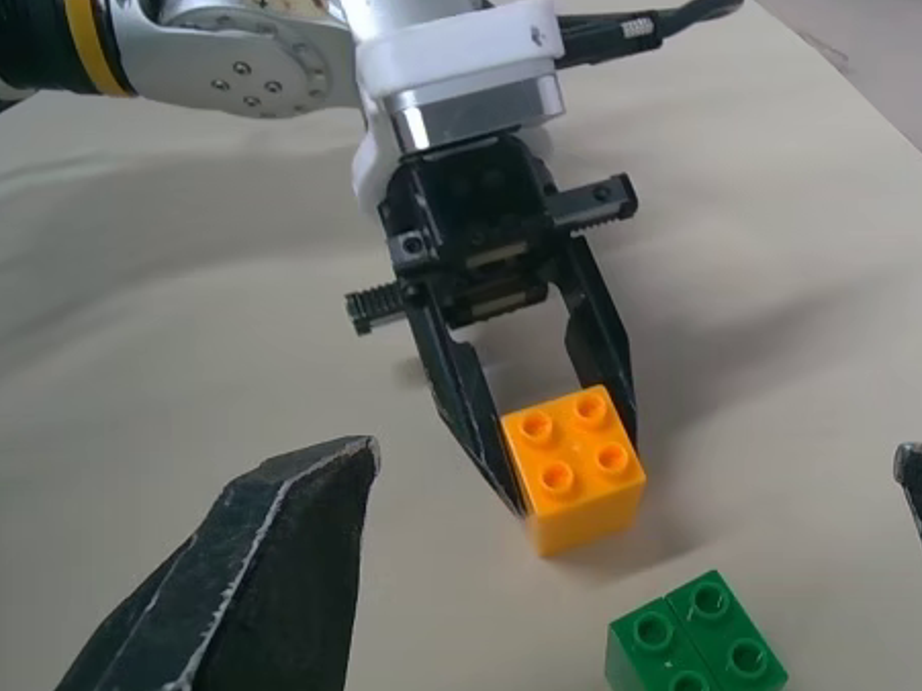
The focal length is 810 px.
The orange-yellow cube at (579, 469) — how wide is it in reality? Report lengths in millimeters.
31 mm
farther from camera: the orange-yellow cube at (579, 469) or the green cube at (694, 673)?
The orange-yellow cube
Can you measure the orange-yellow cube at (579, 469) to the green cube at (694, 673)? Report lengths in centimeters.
5.9 cm
